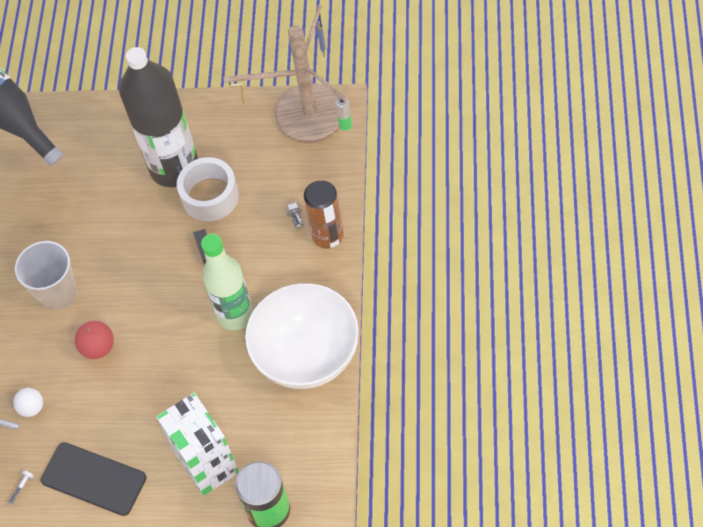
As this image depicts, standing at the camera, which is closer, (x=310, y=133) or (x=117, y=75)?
(x=310, y=133)

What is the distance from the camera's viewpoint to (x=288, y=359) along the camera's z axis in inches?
87.69

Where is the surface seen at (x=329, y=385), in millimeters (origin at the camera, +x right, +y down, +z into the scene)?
(-35, 190, 2205)

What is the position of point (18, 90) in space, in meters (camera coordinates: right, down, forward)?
(-0.549, -0.284, 2.320)

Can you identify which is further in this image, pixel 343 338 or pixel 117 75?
pixel 117 75

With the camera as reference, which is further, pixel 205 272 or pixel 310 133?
pixel 310 133

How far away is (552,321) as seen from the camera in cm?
289.7

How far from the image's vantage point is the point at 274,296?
2.221 meters

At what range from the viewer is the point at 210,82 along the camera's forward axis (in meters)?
3.265

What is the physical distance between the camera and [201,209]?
2336 mm

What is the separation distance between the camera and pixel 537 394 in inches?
111.04

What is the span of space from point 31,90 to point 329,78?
2.303 ft

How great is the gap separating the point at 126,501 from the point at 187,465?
0.157 m

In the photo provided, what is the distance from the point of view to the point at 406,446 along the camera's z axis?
2.789 metres

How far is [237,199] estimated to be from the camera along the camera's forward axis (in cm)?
238.3

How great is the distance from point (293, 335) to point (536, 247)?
894 millimetres

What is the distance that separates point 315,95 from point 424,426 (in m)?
0.739

